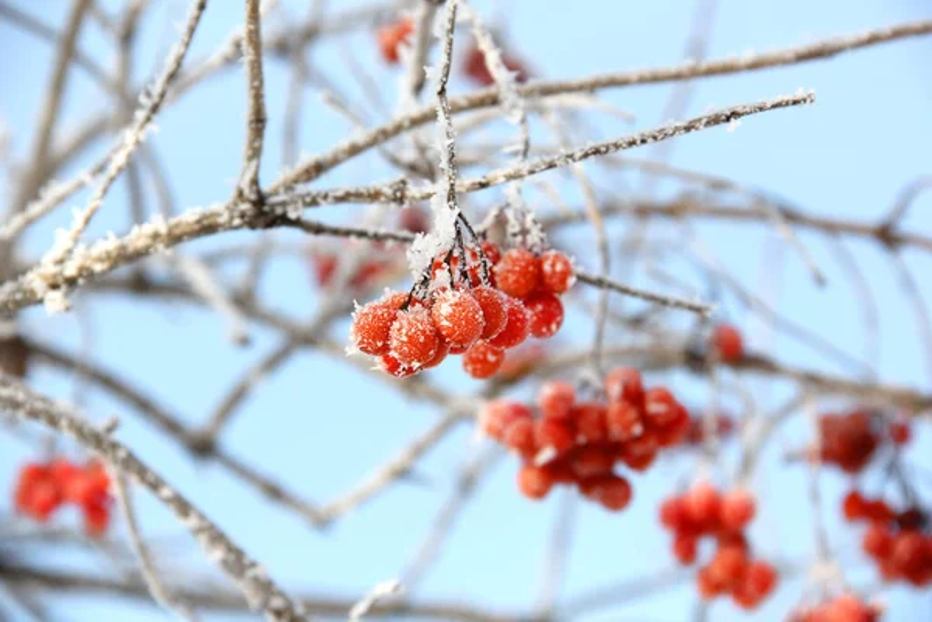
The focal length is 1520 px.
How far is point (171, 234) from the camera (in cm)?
29.4
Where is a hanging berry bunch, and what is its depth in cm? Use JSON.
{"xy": [466, 310], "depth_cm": 25.4}
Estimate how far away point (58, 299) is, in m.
0.30
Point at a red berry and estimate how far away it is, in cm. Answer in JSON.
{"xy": [413, 338], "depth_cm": 25.6}
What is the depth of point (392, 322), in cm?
26.2
